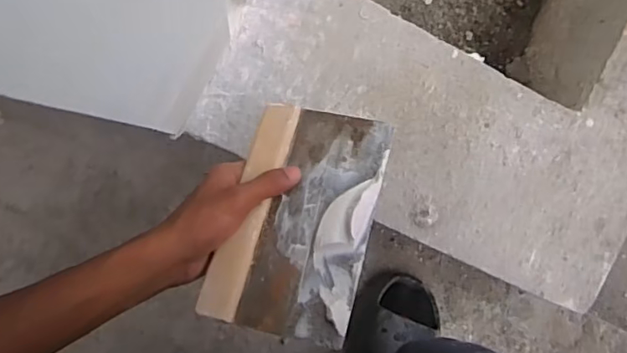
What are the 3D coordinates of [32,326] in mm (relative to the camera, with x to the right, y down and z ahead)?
(-186, 99, 343)

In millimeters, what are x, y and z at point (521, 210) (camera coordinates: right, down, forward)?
(228, 37, 585)

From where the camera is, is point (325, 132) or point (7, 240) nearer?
point (325, 132)

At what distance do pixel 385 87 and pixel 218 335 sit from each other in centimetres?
38.9

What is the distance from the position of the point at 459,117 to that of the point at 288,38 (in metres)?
0.198

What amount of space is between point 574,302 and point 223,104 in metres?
0.447

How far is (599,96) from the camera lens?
1.926 ft

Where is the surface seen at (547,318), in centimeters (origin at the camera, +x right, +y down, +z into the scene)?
(33.6, 20.3, 76.0)

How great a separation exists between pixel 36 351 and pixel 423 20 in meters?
0.670

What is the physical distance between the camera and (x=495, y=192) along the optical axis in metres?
0.578

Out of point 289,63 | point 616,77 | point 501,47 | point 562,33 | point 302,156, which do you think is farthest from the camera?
point 501,47

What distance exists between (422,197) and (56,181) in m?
0.433

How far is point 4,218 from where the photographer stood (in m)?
0.635

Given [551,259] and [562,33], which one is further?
[562,33]

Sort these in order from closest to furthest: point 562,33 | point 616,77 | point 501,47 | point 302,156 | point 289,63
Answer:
point 302,156, point 289,63, point 616,77, point 562,33, point 501,47

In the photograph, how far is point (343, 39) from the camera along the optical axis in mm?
543

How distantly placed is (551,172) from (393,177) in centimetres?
17.8

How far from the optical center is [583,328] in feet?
2.533

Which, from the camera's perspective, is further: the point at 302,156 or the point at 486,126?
the point at 486,126

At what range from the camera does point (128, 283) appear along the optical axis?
1.245ft

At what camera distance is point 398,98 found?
556 millimetres

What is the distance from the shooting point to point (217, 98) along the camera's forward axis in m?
0.527

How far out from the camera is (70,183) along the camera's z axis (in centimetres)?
63.6
